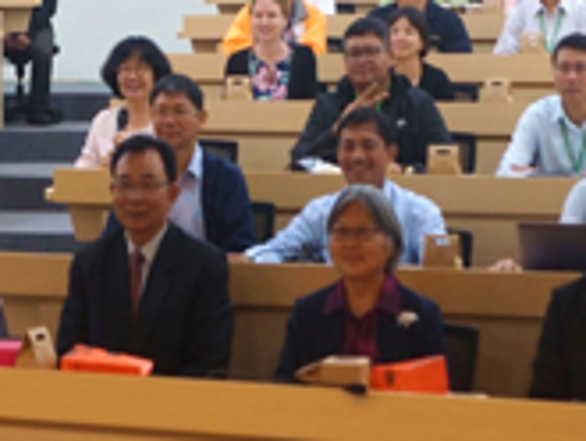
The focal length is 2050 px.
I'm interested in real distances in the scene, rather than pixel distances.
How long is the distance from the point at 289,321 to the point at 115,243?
39 centimetres

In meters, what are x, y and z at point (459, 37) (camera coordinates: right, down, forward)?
(0.56, -0.62, 7.03)

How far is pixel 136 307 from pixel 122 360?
613mm

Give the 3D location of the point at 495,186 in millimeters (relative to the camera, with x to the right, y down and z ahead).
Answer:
(462, -79, 4832)

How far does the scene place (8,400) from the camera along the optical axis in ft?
10.4

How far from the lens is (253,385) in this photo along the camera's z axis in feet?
10.0

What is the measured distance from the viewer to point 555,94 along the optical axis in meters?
5.96

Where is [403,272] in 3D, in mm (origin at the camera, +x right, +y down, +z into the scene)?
(202, 96, 3890)

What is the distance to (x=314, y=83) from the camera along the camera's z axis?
245 inches

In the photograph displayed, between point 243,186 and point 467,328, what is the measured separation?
1059 millimetres

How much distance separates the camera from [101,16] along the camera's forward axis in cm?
1012

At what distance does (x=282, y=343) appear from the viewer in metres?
3.90

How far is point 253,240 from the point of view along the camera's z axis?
475 centimetres

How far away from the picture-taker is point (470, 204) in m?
4.84

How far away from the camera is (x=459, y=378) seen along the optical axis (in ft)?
12.1
